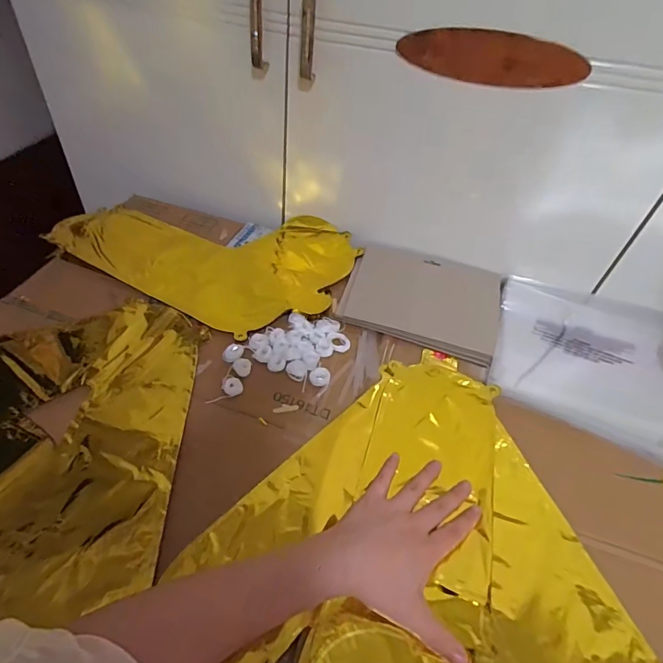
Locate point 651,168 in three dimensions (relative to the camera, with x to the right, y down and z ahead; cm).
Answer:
(36.5, -18.7, 52.7)

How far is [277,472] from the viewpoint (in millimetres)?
422

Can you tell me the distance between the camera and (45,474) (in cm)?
38.8

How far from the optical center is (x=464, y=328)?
2.306 ft

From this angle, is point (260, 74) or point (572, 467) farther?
point (260, 74)

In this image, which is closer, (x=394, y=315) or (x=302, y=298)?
(x=302, y=298)

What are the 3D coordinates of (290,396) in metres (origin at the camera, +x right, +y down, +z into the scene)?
(-0.045, 0.070, 0.479)

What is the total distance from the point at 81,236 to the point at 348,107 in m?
0.42

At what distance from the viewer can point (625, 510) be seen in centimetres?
45.7

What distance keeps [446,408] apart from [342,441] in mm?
121

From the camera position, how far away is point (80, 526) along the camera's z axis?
0.37 metres

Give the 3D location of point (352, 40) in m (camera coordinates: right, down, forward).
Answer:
(0.026, -0.367, 0.548)

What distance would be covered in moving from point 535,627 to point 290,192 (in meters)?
0.57

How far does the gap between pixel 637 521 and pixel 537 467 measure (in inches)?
3.59

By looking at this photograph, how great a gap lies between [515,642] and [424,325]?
43.2 centimetres

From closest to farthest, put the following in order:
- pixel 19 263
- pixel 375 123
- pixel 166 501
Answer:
pixel 166 501, pixel 375 123, pixel 19 263

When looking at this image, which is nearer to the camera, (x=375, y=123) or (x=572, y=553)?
(x=572, y=553)

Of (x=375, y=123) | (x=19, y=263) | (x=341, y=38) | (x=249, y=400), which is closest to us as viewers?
(x=249, y=400)

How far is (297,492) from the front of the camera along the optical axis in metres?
0.41

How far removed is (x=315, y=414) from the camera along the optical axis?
0.47 m

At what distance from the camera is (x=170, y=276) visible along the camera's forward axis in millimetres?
590

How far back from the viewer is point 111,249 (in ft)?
2.06

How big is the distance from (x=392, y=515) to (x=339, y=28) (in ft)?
1.81
